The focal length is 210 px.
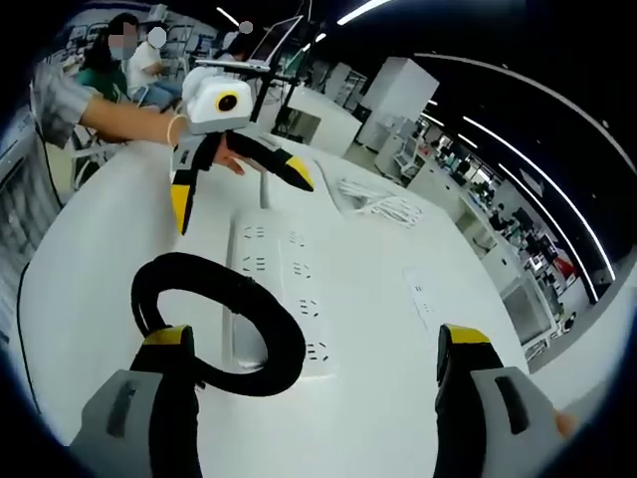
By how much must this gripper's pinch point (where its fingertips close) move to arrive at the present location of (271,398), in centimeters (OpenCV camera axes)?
(-5.2, 8.7, 1.7)

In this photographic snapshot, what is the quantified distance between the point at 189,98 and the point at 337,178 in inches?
15.88

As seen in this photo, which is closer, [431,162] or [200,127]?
[200,127]

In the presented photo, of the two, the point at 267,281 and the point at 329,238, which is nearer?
the point at 267,281

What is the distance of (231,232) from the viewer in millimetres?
261

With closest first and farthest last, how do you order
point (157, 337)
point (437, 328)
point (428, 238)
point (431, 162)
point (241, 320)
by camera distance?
point (157, 337) < point (241, 320) < point (437, 328) < point (428, 238) < point (431, 162)

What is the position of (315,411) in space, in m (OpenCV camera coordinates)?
(-0.001, 0.162, 0.148)

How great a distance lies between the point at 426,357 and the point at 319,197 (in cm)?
34.4

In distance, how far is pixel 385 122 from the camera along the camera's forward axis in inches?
147.10

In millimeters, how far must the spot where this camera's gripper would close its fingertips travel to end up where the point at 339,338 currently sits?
110

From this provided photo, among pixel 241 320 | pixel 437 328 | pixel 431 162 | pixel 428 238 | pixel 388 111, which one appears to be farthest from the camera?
pixel 388 111

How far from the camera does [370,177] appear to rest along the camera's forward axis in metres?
0.655

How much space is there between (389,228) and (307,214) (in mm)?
205

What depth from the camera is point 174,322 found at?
15.1 cm

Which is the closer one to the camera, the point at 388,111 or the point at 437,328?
the point at 437,328

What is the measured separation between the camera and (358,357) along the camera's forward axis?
21.0 cm

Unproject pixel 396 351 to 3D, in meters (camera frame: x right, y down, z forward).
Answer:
(0.105, 0.148, 0.234)

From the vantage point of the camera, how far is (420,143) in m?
3.065

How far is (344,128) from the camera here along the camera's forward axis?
78.05 inches

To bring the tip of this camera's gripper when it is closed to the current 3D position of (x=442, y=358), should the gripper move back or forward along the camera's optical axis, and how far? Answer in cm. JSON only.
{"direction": "back", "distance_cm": 5.1}

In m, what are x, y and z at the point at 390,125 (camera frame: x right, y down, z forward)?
(1.539, -2.339, 3.740)

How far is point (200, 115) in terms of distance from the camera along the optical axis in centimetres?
17.8

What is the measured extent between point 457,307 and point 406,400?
0.272 metres

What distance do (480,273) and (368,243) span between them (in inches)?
22.11

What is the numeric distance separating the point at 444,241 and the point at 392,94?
4.178m

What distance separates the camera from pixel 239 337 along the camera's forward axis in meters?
0.147

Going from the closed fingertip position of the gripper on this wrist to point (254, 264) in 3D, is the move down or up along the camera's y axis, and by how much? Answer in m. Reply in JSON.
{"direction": "up", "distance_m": 0.029}
